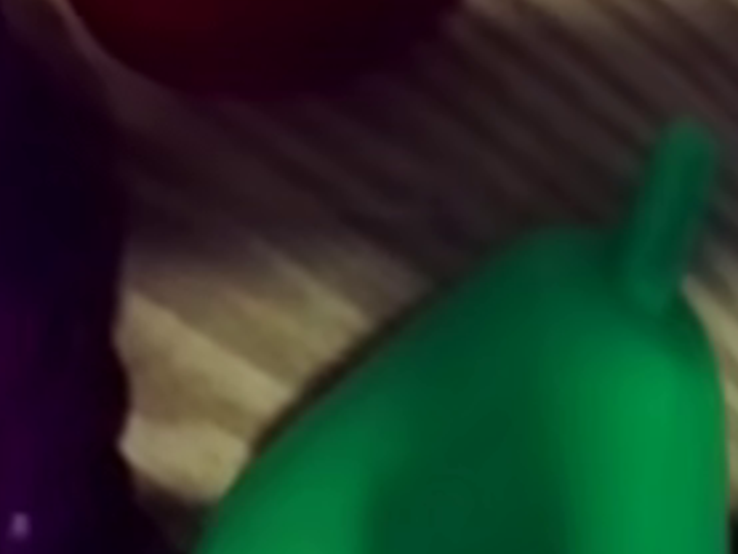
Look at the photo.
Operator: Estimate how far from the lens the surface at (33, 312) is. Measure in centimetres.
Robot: 12.3 cm
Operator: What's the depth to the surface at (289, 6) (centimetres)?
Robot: 10.8 cm
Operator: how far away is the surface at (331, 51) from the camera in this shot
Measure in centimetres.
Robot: 11.5 cm
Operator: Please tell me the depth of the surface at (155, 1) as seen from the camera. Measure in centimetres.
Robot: 10.9 cm
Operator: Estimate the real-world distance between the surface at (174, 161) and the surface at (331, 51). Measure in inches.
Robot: 1.7 in
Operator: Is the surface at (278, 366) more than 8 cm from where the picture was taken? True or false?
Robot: True
